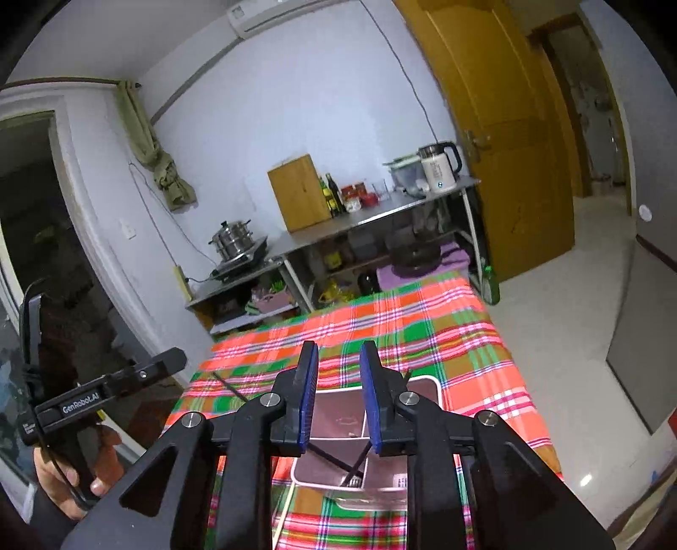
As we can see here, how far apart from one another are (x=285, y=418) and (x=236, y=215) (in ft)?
5.983

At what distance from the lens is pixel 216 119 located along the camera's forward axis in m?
1.373

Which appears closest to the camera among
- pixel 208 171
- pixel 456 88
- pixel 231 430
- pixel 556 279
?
pixel 231 430

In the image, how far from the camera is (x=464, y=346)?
1.225ft

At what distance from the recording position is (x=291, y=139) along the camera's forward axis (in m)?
1.453

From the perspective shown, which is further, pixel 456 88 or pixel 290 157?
pixel 290 157

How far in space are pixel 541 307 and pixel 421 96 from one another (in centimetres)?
146.8

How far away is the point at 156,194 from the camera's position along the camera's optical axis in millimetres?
1387

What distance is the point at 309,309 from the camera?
148.4cm

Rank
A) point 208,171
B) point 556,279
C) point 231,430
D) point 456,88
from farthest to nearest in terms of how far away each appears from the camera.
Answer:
point 208,171, point 556,279, point 456,88, point 231,430

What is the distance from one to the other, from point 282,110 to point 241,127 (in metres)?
0.292

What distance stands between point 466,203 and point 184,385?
76.02 inches

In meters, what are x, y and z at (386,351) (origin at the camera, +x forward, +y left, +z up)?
(0.447, -0.089, -0.119)

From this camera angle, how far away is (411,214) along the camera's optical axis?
1.518 m

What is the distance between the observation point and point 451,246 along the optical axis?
1442 millimetres

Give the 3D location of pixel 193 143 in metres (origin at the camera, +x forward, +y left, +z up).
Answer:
(1.437, 1.007, 0.989)

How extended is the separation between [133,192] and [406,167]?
1653 millimetres

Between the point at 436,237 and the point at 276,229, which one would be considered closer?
the point at 436,237

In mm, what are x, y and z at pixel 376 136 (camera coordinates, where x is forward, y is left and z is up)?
(1426, -250, 920)

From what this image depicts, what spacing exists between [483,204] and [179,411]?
1601 mm

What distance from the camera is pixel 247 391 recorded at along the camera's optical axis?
494 mm

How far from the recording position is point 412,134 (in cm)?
140.3
